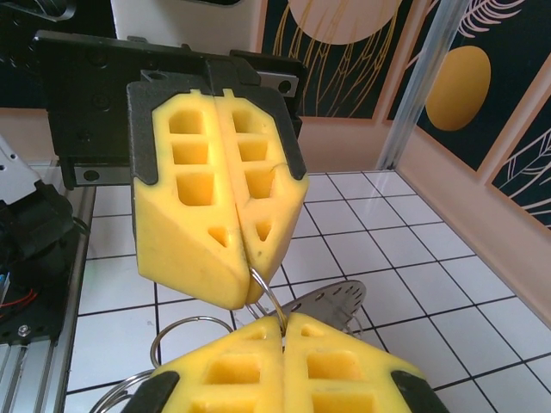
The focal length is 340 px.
How far is the spot at (x=285, y=59) from where the picture was taken? Answer: about 15 cm
Estimate depth: the spot at (x=515, y=360). Answer: about 50 cm
Can you tell me whether the spot at (x=102, y=339) or the spot at (x=347, y=161) is closer to the camera? Answer: the spot at (x=102, y=339)
Report the point-to-point distance between the spot at (x=285, y=59) and the spot at (x=347, y=161). Answer: about 79 cm
How far away does the spot at (x=315, y=212) sit from the point where this was shot? Answer: about 70 cm
Can you measure the spot at (x=212, y=332) to the spot at (x=515, y=360)? Answer: about 44 cm
Estimate depth: the spot at (x=272, y=194). Answer: about 11 cm
Estimate depth: the spot at (x=212, y=332). Answer: about 46 cm
